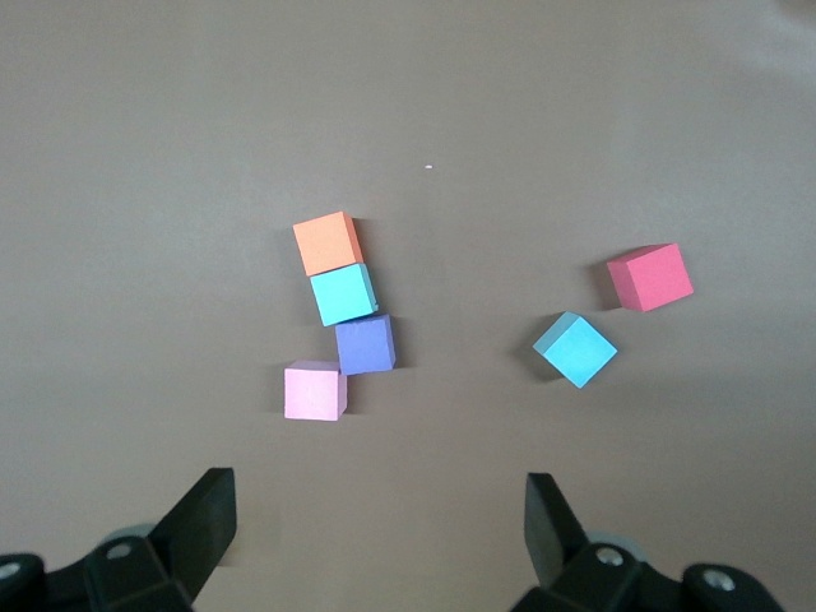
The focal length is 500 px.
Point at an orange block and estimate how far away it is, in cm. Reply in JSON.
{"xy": [327, 239], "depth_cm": 55.9}
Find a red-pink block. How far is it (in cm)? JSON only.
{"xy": [650, 277], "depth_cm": 55.1}
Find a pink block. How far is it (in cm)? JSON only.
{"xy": [315, 383], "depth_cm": 57.7}
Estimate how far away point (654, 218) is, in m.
0.603
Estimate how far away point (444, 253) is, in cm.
61.6
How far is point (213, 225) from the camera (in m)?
0.622
